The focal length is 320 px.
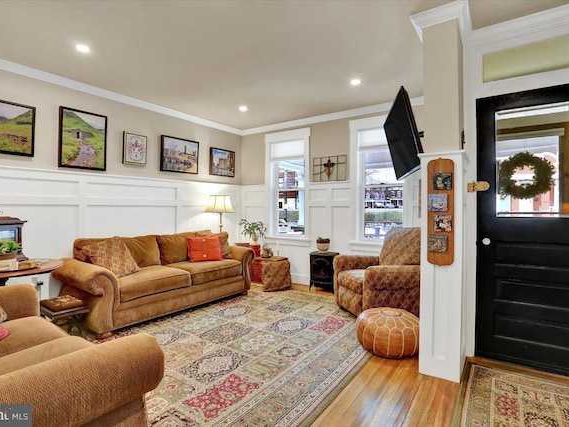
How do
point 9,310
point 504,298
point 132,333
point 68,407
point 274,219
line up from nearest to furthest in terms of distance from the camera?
1. point 68,407
2. point 9,310
3. point 504,298
4. point 132,333
5. point 274,219

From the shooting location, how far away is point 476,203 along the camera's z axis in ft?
8.64

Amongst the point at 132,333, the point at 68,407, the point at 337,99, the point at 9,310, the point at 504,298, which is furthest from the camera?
the point at 337,99

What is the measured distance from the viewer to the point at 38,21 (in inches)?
97.6

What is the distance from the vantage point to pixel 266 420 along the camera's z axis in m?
1.83

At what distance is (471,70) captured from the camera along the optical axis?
2.65m

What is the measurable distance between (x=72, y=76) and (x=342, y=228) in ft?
12.6

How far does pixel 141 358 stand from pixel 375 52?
9.86ft

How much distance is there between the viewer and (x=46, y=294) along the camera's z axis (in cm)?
311

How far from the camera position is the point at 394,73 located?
3406 mm

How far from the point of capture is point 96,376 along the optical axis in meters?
1.15

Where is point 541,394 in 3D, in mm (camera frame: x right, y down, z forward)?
(1652, 1164, 2076)

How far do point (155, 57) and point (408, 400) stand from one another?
3.49m

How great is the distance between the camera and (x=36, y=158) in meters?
3.39

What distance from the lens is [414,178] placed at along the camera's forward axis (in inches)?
165

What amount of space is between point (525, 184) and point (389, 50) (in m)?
1.61

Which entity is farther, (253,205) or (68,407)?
(253,205)

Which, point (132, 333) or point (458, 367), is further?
point (132, 333)

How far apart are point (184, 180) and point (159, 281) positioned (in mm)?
1946

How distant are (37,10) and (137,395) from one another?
8.98ft

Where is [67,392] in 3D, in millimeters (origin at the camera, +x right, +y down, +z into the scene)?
(-725, 598, 1072)

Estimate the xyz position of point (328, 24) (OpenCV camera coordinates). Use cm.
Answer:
(34, -148, 252)

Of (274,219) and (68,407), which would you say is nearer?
(68,407)
